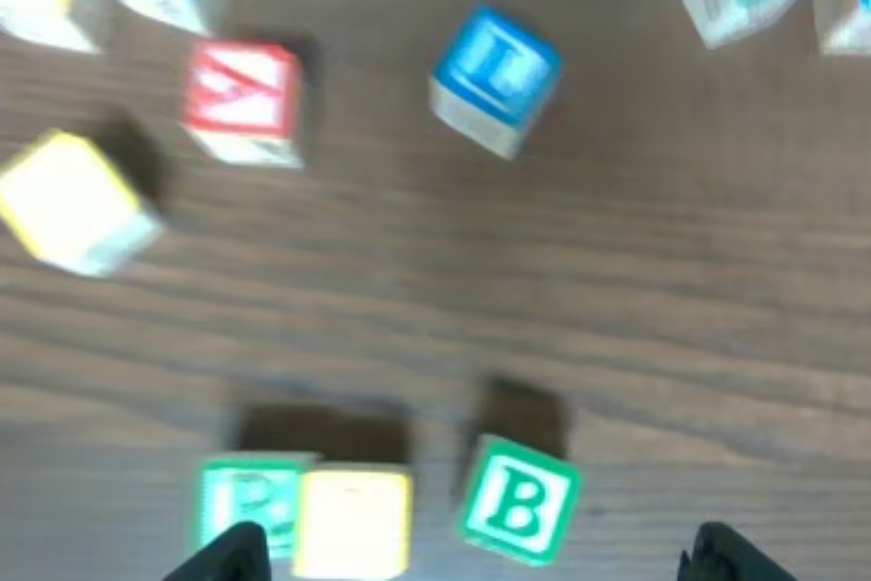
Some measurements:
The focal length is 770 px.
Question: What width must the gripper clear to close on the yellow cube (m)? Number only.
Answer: 0.033

